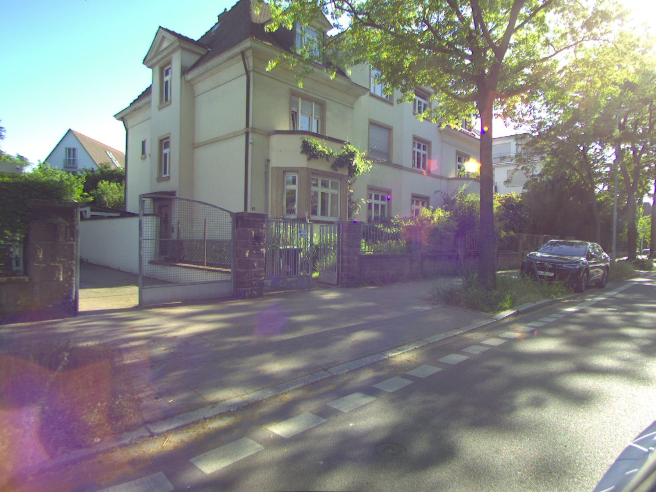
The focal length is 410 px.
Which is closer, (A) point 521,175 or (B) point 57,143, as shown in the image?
(A) point 521,175

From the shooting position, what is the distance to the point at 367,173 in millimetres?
19867

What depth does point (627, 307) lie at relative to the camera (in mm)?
9784

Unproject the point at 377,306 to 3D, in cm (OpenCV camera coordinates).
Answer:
(101, 118, 833)

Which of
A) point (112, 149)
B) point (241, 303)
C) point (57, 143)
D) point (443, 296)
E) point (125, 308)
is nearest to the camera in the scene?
point (125, 308)

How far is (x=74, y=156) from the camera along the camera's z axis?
52.9 m

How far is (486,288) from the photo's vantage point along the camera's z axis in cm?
1016

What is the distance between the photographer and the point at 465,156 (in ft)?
91.2

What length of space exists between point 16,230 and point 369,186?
1594 cm

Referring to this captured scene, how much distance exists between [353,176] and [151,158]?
32.0ft

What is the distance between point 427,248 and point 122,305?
402 inches

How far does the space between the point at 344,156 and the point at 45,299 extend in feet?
39.4

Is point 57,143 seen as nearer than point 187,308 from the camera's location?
No

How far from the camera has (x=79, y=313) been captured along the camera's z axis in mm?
6461

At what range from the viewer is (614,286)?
14.7 m

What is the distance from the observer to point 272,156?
604 inches

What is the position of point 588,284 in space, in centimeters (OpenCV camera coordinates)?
(825, 117, 1318)

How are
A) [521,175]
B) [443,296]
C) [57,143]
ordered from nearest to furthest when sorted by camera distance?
[443,296]
[521,175]
[57,143]

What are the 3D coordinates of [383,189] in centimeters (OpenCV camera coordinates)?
(286, -282, 2105)

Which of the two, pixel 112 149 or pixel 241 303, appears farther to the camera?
pixel 112 149

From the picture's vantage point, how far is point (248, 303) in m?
8.05

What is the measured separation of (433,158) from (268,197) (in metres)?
12.7

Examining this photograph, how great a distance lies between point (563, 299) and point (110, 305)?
36.3 feet
